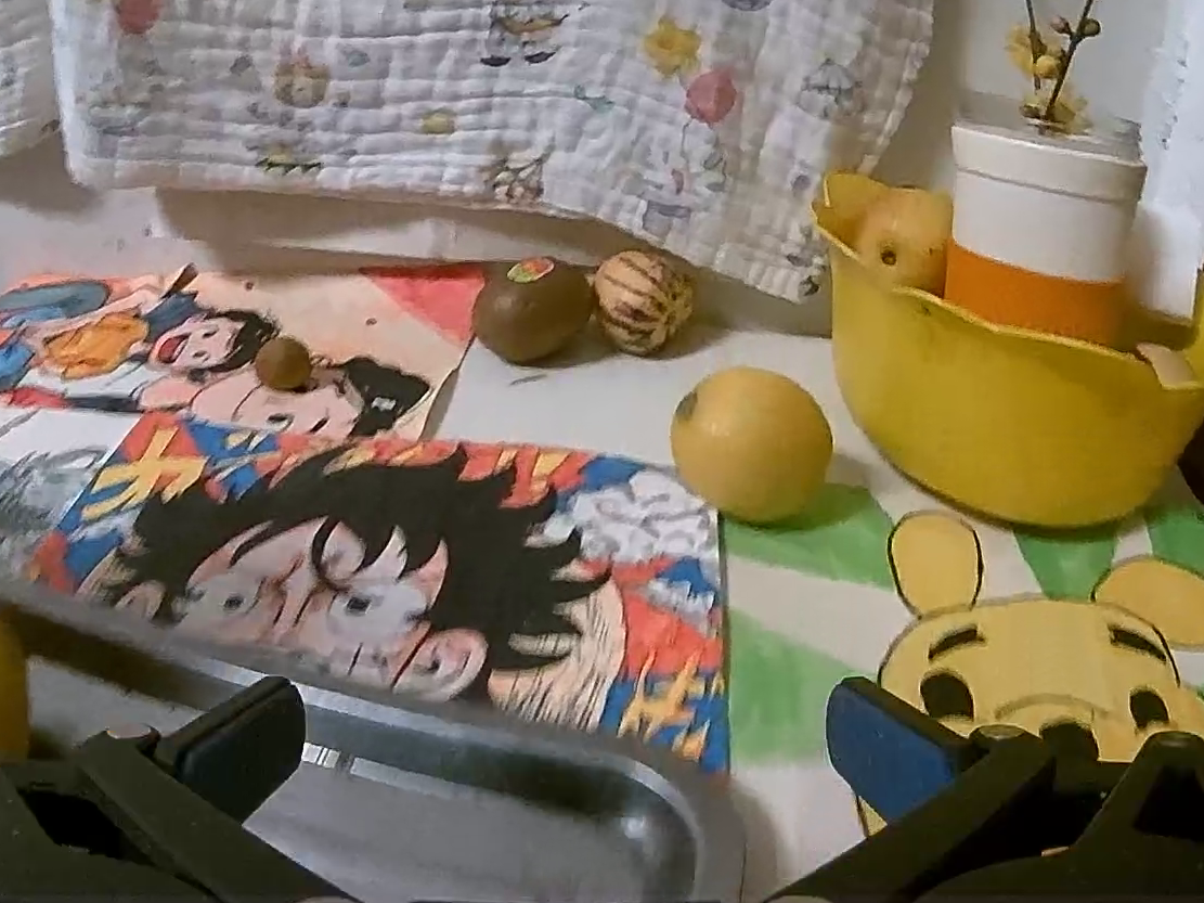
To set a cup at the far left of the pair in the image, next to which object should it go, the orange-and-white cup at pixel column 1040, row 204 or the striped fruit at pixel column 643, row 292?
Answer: the striped fruit
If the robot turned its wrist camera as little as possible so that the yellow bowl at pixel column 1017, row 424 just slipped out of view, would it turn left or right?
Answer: left
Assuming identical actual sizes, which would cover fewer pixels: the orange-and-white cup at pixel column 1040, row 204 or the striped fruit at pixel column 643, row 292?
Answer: the striped fruit
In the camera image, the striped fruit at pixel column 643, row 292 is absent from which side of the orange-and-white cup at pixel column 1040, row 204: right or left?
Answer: right
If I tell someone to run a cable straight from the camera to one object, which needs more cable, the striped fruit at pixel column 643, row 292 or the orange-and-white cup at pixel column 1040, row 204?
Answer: the striped fruit
